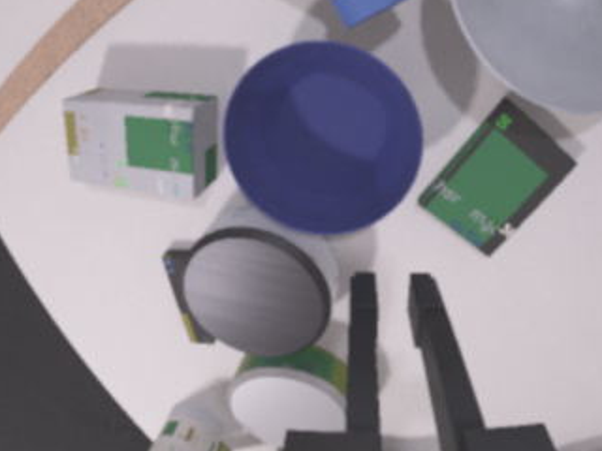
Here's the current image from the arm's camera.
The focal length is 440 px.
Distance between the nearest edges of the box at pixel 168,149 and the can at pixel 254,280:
18 mm
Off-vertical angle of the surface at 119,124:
90°
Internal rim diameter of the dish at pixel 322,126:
83 mm
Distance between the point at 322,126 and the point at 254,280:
84 mm
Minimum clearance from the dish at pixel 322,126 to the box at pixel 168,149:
18 mm
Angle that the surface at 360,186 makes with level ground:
59°
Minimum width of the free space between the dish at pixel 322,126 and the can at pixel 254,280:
10 mm
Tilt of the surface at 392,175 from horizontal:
65°
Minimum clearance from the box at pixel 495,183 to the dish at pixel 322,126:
22 mm
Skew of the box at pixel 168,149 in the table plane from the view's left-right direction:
4°
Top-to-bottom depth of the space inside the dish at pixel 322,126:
34 mm
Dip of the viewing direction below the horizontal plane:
61°
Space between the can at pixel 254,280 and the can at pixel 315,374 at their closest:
9 mm
